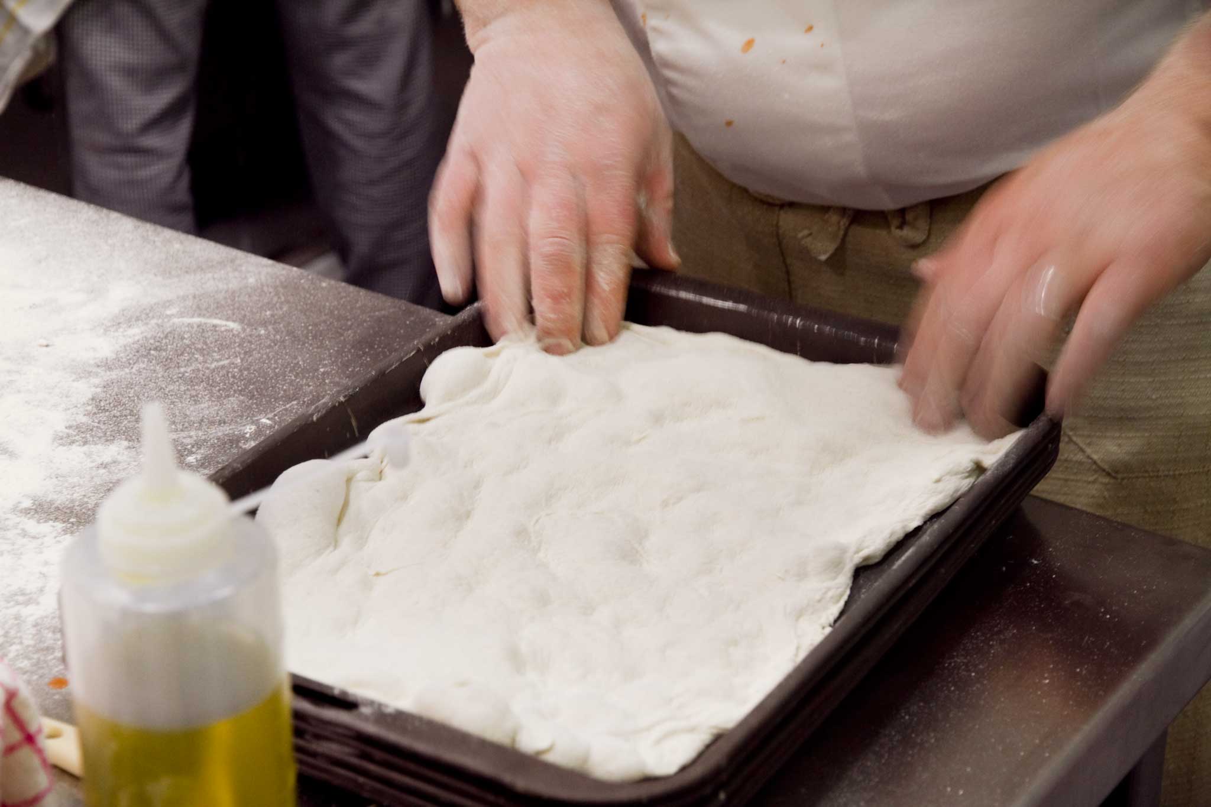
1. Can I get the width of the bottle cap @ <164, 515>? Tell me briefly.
The bottle cap @ <164, 515> has a width of 4.3 cm.
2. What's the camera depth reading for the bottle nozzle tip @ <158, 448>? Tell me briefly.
The camera is separated from the bottle nozzle tip @ <158, 448> by 63.4 cm.
